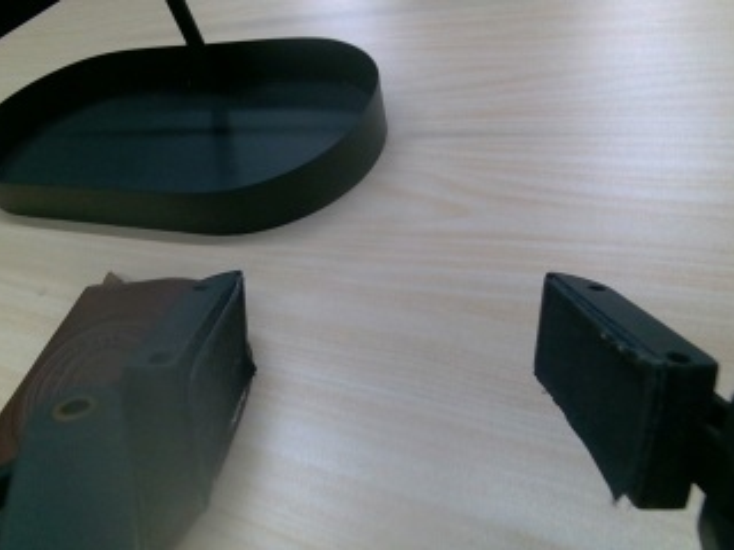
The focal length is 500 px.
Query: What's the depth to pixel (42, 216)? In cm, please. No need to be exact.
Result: 30
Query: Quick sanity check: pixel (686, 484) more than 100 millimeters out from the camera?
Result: no
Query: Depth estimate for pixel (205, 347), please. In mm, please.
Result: 79
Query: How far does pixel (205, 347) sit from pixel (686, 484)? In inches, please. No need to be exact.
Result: 3
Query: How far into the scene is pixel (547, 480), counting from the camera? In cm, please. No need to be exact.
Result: 15
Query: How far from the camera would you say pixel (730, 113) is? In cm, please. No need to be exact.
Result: 25
